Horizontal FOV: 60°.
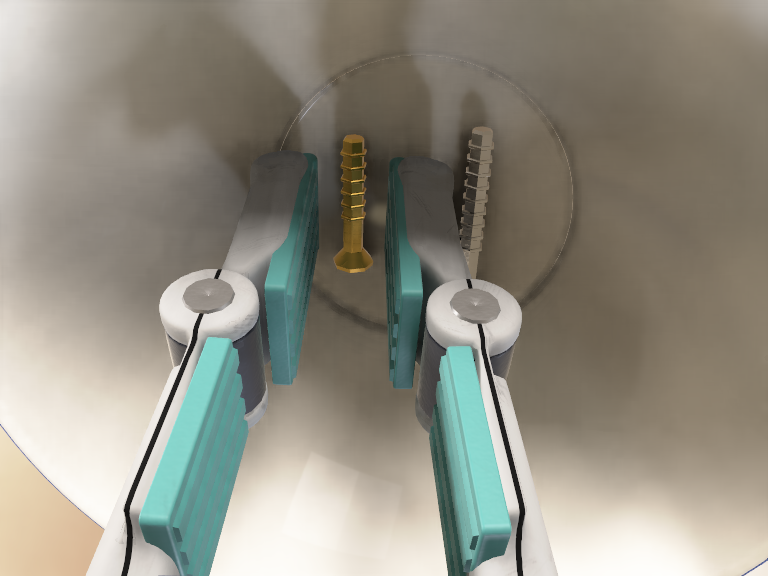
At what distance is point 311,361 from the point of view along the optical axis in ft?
0.547

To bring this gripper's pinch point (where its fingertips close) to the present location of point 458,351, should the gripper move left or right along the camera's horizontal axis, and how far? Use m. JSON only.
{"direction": "right", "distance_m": 0.018}

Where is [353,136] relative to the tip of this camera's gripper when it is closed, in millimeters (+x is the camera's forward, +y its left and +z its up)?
(7, 0, 23)

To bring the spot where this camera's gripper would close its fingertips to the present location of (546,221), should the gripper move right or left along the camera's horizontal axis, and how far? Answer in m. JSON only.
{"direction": "right", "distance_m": 0.044}

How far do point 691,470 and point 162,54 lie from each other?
4.99 inches

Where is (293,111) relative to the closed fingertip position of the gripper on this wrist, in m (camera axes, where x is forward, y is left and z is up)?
(0.007, 0.013, 0.029)

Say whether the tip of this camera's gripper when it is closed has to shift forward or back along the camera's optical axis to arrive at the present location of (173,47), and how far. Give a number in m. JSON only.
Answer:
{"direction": "back", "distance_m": 0.018}

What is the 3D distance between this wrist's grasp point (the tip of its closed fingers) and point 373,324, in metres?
0.039

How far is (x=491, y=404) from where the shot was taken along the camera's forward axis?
90 mm

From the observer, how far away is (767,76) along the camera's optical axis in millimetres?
96

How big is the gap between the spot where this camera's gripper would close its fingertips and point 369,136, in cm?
2.7

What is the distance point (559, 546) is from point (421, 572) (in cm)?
3.1

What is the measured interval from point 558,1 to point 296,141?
0.063 m

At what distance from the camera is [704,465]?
5.04 inches

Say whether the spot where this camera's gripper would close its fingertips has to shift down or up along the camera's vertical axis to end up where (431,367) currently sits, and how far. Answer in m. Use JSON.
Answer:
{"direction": "down", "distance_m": 0.022}

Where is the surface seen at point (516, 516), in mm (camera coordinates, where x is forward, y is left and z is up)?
(78, -16, -27)

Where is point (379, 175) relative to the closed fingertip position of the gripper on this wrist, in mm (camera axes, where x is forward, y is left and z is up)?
(15, -6, 16)

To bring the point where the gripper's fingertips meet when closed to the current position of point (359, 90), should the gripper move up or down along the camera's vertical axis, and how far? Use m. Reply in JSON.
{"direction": "up", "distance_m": 0.033}

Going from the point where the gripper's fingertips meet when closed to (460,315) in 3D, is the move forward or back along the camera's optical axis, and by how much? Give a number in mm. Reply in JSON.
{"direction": "back", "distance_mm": 35}

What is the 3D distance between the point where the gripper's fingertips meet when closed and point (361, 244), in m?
0.018
